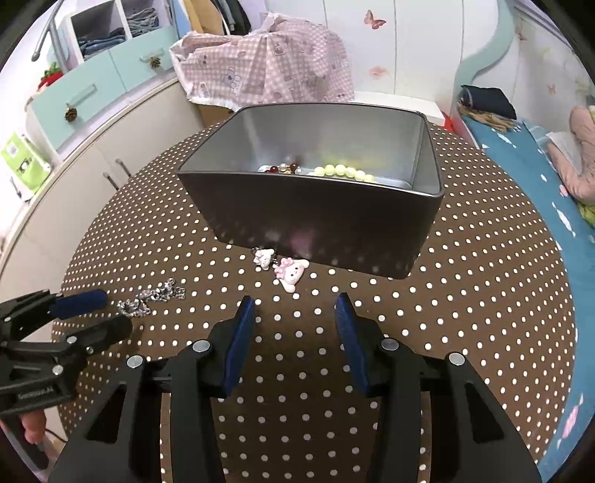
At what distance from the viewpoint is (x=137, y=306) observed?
151mm

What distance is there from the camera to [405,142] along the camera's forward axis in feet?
0.475

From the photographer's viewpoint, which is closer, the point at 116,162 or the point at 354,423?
the point at 354,423

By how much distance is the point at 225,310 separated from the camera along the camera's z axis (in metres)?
0.140

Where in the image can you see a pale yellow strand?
(343, 172)

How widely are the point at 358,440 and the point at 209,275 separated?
0.469 feet

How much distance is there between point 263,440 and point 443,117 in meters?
1.365

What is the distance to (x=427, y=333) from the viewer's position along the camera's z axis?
109 millimetres

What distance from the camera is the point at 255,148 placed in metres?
0.197

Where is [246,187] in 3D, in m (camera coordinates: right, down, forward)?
(-0.023, -0.030, 0.111)

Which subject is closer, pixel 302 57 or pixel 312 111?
pixel 312 111

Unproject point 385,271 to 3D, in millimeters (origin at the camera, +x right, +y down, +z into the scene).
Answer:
(56, 15, 131)

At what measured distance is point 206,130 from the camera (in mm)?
323

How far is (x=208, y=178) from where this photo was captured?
0.115 m

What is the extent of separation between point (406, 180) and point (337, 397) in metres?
0.170

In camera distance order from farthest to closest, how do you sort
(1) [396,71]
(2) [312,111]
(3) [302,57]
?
(1) [396,71] > (3) [302,57] > (2) [312,111]

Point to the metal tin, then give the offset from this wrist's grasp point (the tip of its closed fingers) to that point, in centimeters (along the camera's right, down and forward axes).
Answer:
(316, 207), offset (1.0, -5.5, -2.2)

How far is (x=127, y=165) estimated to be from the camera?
64.3 cm

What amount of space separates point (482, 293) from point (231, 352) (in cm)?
15.3
